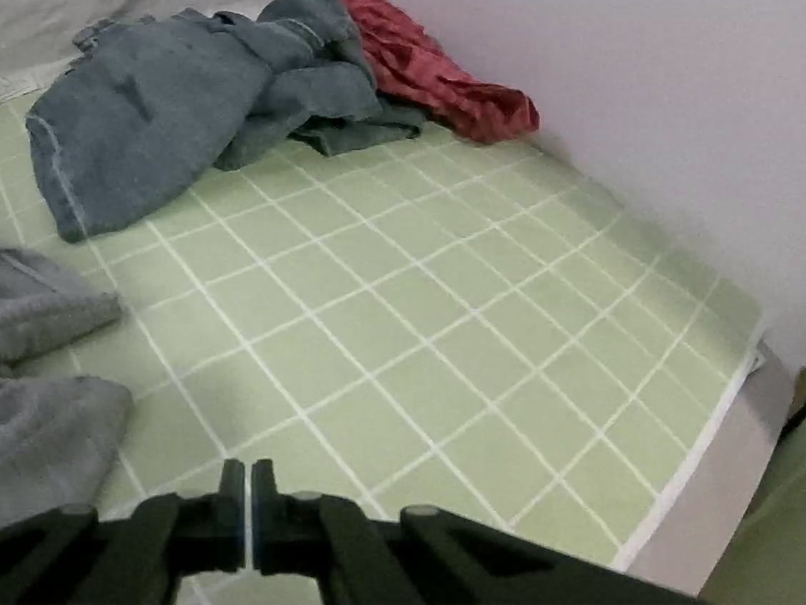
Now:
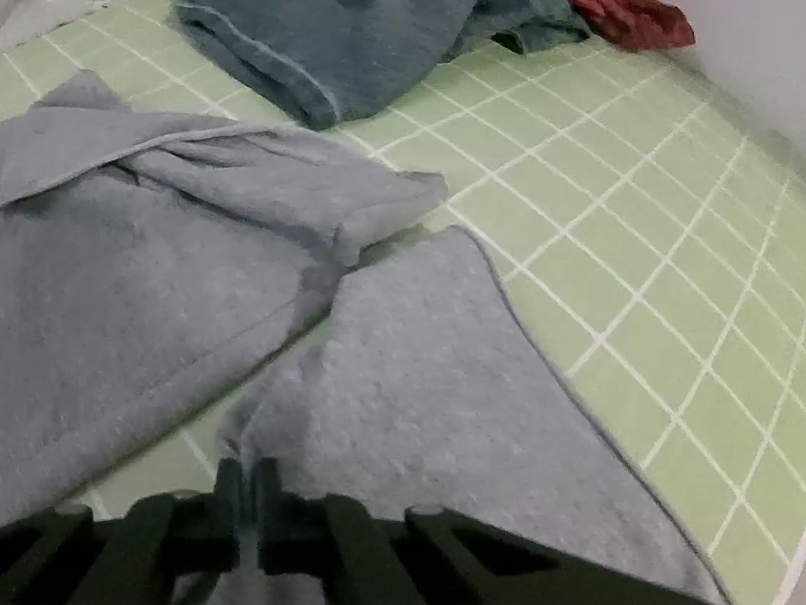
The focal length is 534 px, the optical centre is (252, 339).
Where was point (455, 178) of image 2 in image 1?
[155, 291]
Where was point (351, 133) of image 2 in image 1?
[94, 246]
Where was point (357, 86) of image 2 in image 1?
[115, 201]
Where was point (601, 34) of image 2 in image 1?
[450, 127]
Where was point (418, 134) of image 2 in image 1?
[154, 246]
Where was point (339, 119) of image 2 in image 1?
[86, 234]
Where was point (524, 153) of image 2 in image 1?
[252, 264]
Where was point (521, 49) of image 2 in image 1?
[325, 151]
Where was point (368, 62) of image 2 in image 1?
[126, 178]
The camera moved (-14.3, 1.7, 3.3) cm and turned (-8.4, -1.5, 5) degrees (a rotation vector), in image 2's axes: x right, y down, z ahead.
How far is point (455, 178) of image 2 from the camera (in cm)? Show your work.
Match in image 1: (155, 291)
Lens distortion: too large to triangulate
Estimated depth ~ 23.7 cm
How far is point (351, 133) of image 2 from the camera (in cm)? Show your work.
Match in image 1: (94, 246)
Lens distortion: too large to triangulate
Estimated depth ~ 26.0 cm
